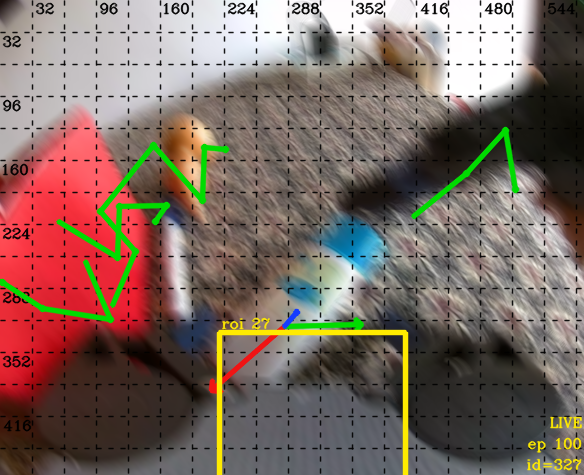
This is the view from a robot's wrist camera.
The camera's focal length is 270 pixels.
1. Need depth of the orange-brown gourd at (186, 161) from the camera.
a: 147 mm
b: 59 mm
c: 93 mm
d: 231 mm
d
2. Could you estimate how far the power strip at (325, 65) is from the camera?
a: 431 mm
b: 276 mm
a
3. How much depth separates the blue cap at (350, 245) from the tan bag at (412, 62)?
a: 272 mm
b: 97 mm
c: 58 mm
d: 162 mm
a
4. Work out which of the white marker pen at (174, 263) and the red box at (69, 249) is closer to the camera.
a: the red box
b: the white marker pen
a
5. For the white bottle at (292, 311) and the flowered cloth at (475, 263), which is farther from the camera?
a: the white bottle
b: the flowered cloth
b
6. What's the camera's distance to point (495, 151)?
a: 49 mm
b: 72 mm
b
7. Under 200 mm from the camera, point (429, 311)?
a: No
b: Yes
b
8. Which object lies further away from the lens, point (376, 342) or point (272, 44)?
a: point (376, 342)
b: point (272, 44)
b
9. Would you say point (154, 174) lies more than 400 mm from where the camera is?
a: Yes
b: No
b
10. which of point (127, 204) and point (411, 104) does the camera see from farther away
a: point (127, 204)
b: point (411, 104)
b
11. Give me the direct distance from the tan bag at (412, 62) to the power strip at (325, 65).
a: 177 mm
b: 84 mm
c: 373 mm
a
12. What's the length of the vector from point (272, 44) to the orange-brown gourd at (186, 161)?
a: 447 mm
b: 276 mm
a
